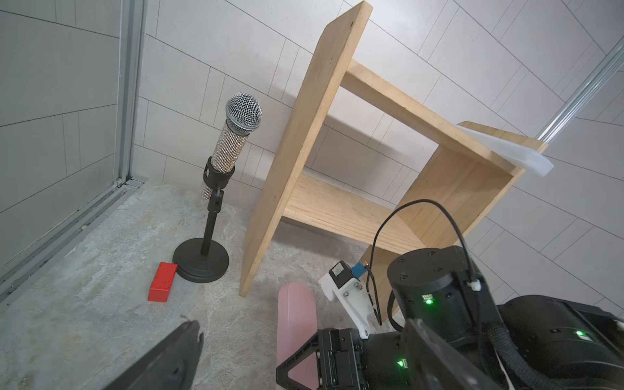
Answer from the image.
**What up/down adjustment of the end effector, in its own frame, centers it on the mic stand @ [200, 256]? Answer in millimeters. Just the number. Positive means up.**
-203

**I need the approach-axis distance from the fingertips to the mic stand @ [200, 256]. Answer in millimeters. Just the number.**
294

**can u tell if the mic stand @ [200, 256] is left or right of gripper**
left

